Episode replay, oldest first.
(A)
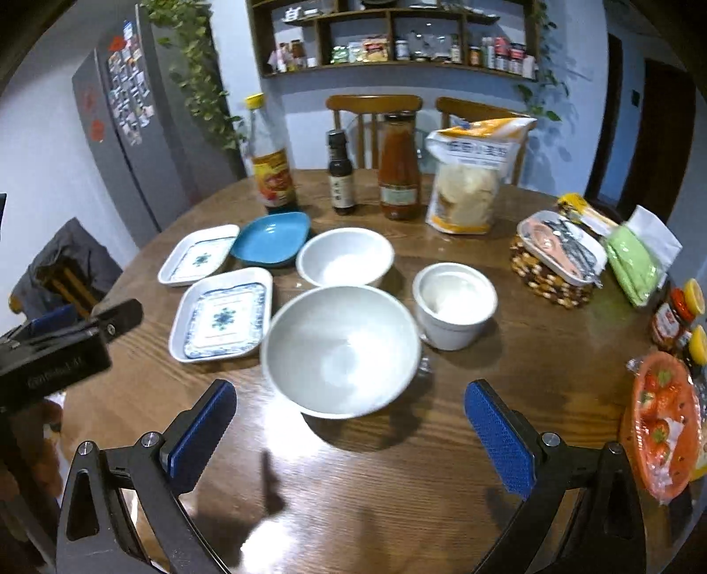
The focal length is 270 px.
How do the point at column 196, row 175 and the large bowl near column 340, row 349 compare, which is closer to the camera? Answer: the large bowl near column 340, row 349
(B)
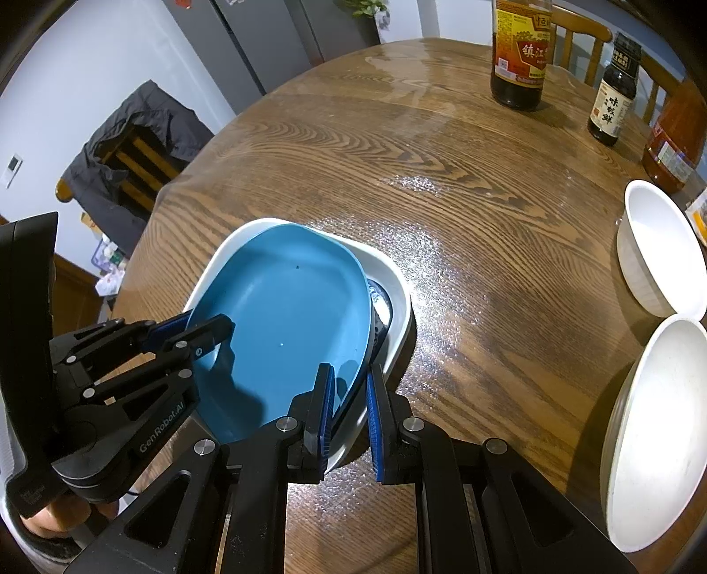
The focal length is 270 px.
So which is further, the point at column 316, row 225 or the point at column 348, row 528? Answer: the point at column 316, row 225
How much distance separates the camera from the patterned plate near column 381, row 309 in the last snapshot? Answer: 15.1 cm
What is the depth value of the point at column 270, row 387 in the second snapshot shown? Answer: 15.2 cm
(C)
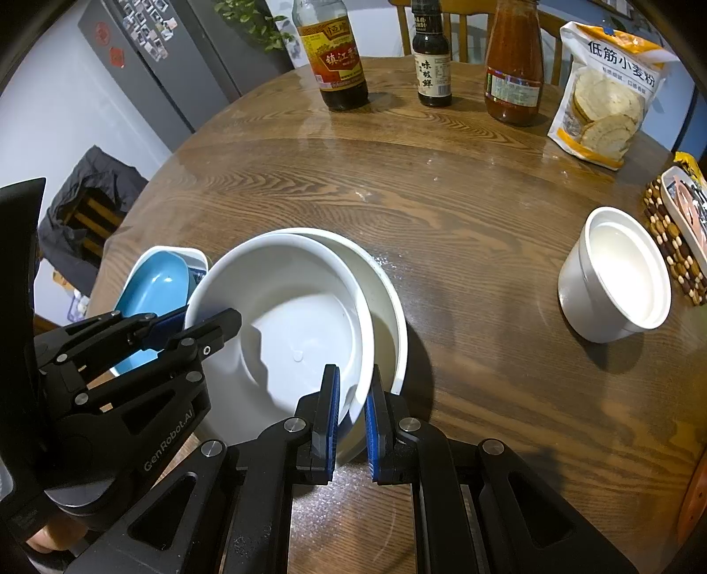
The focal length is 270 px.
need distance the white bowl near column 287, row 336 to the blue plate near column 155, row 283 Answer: 19.4 cm
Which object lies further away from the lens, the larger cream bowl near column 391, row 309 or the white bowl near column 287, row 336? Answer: the white bowl
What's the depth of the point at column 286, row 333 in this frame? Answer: 16.6 cm
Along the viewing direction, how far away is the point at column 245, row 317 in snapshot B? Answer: 17.1 cm
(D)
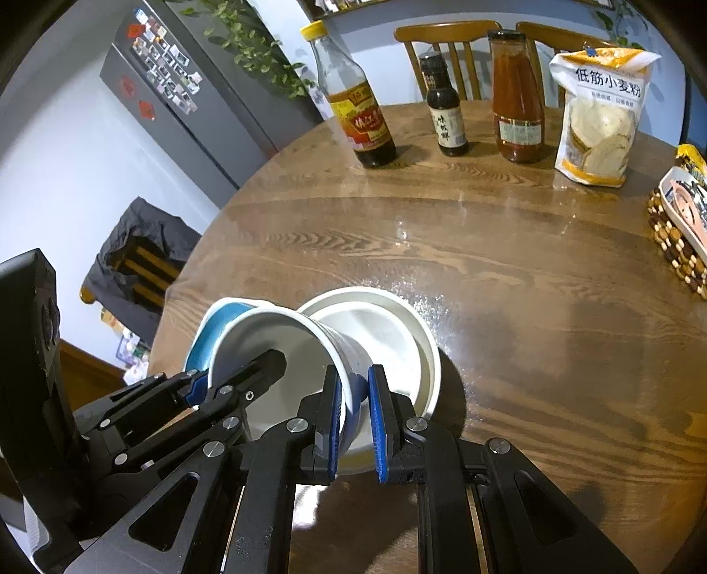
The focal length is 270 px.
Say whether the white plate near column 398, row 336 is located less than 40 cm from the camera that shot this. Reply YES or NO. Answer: YES
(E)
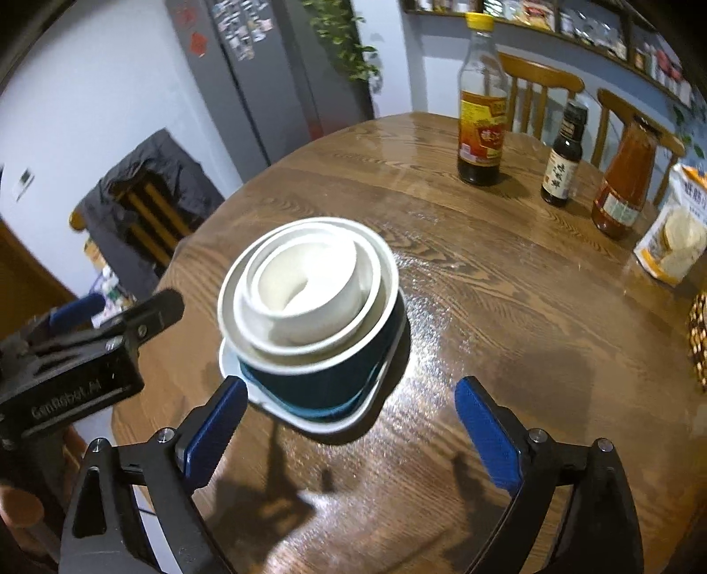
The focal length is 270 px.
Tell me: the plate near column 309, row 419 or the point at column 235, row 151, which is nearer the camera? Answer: the plate near column 309, row 419
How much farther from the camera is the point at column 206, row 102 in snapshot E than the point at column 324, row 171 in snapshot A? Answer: 52.1 cm
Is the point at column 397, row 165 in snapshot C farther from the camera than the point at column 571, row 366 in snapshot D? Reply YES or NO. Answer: YES
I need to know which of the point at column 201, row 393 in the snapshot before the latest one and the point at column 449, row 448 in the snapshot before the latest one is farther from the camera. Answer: the point at column 201, row 393 in the snapshot before the latest one
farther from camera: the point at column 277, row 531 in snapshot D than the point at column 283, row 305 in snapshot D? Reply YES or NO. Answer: NO
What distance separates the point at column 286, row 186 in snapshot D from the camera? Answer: 47.0 cm
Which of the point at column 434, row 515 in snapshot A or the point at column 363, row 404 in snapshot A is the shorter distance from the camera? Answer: the point at column 434, row 515 in snapshot A
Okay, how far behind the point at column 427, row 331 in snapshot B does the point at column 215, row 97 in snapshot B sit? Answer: 105.1 cm
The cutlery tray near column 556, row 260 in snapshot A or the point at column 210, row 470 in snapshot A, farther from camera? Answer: the cutlery tray near column 556, row 260 in snapshot A
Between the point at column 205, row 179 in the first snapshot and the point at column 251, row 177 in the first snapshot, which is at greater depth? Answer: the point at column 205, row 179 in the first snapshot
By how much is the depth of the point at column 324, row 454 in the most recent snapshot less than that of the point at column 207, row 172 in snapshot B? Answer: 8.9 cm
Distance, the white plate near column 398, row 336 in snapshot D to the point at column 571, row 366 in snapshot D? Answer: 15.5 cm
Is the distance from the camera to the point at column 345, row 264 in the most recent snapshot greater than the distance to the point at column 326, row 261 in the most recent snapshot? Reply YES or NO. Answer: NO
